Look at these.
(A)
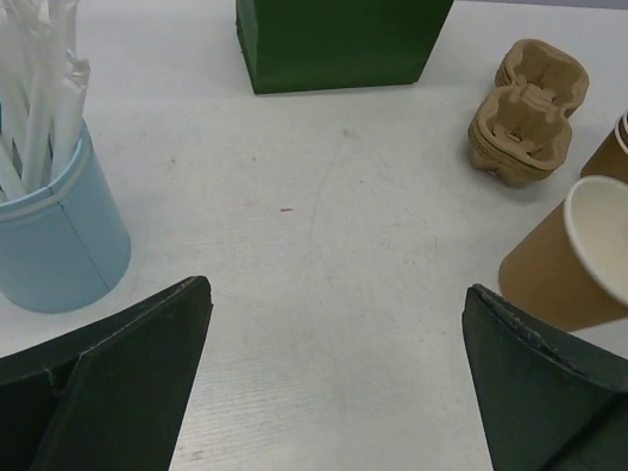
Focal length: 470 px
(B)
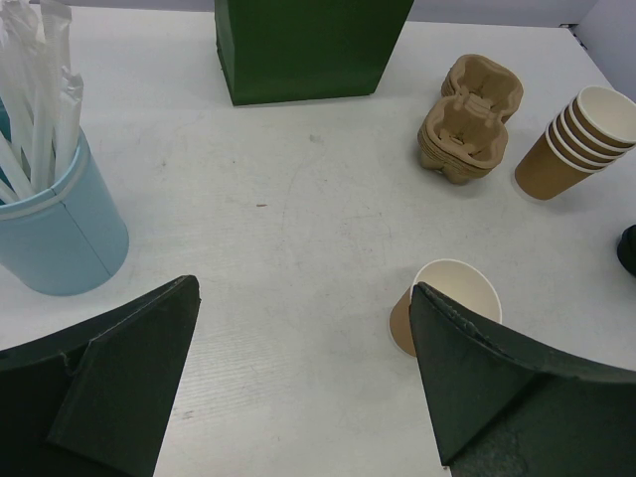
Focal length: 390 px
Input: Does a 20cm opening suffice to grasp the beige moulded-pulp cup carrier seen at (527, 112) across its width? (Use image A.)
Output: yes
